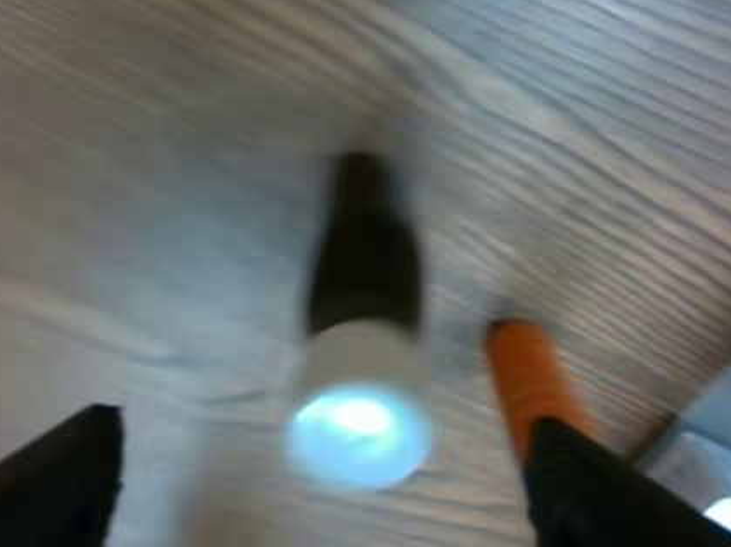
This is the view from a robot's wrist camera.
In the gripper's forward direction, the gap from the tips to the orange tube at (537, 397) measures 3in.
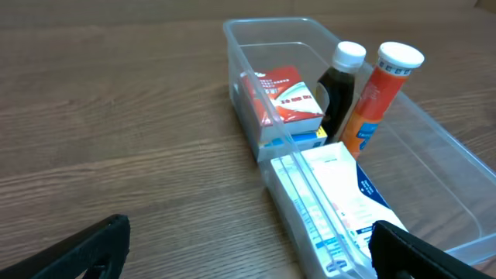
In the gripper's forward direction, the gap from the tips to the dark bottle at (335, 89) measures 8in.
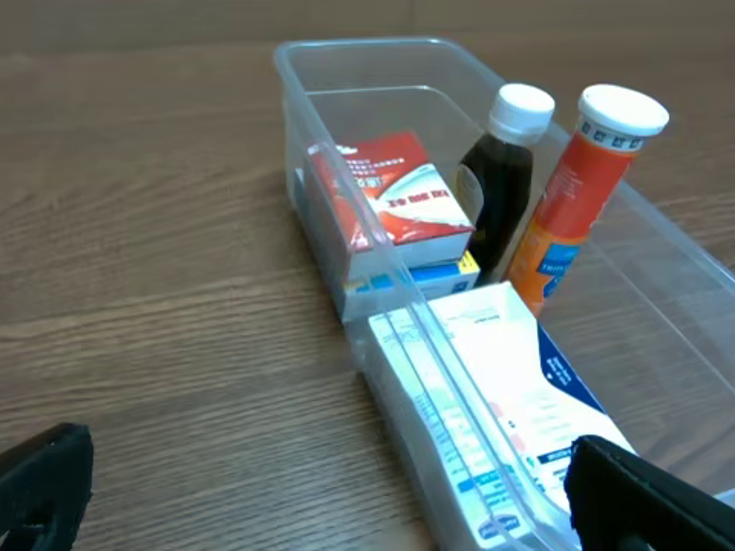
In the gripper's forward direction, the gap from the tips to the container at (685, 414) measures 5in.
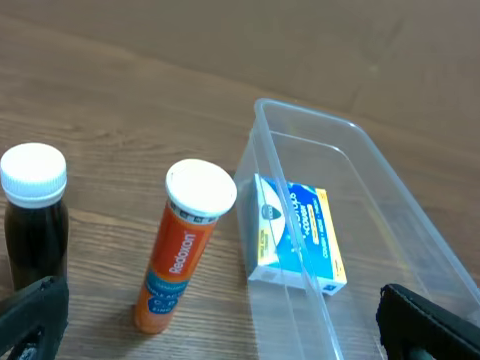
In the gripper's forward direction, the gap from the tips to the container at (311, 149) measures 11in.
